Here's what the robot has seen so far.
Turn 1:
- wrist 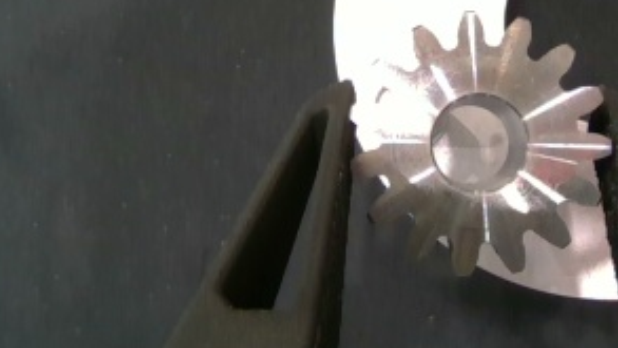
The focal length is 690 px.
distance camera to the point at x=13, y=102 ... 20 cm
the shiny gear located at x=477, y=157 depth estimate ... 10 cm
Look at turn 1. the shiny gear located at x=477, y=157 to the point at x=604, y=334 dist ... 9 cm
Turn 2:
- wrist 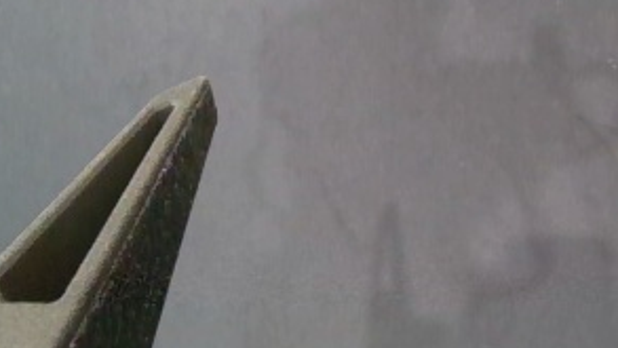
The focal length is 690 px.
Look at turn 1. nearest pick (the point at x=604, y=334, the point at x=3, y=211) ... The point at x=604, y=334
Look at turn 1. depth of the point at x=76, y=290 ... 20 cm
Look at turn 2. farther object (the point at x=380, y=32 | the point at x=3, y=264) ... The point at x=380, y=32
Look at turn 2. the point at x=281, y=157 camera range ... 31 cm
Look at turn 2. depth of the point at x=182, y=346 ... 32 cm
